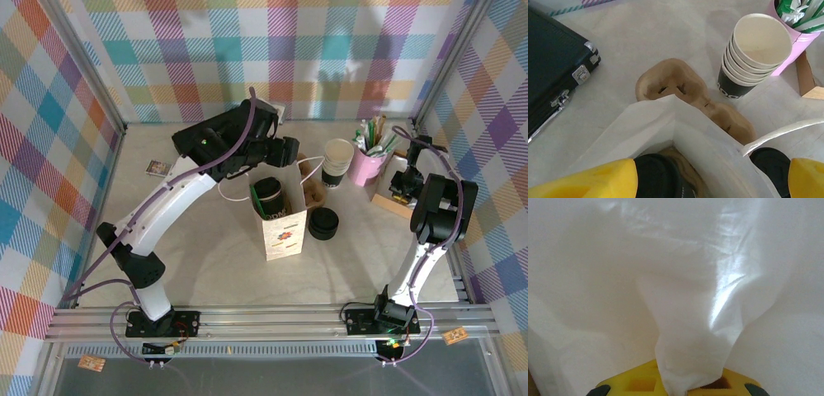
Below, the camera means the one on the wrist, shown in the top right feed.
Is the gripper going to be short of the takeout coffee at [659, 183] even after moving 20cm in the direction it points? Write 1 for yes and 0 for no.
0

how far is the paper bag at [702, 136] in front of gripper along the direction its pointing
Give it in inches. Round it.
approximately 5in

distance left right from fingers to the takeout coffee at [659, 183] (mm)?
left by 56mm

